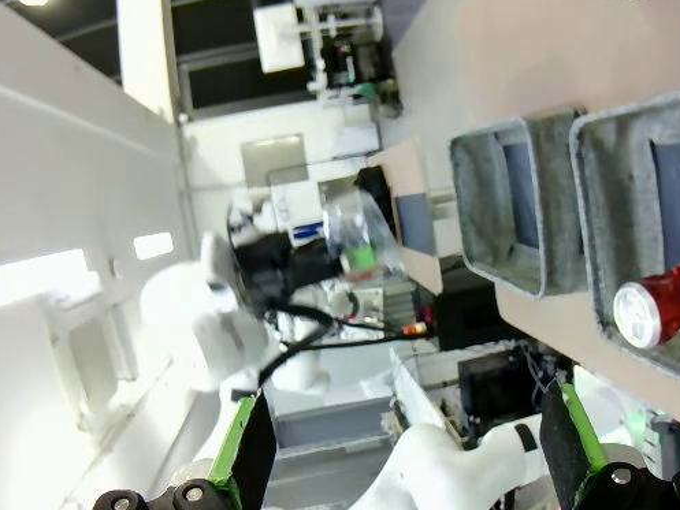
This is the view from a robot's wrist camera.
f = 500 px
**Distance of the point at <672, 213> from the lens?
A: 0.40 m
B: 0.77 m**
A

**I'd like the distance from the camera to the point at <158, 198>.
A: 26.77 m
B: 8.30 m
C: 4.62 m
D: 14.91 m**
C

**Please tell me the depth of the point at <316, 156> as seen from the camera.
A: 3.67 m
B: 2.37 m
C: 5.69 m
D: 1.53 m**
C

**Of the point at <95, 419> and the point at <271, 134>, is the latter farther from the camera?
A: No
B: Yes**
B

**What distance is there between the point at <271, 134> and the point at <158, 198>?
A: 3.37 m
B: 1.65 m
C: 0.80 m
D: 0.39 m**
B

**What is the distance between the camera and the point at <26, 32>?
A: 2.30 m
B: 3.96 m**
A

**In this picture, how far from the camera is the point at <208, 81>?
A: 2.77 m
B: 22.73 m
C: 11.27 m
D: 5.59 m**
D

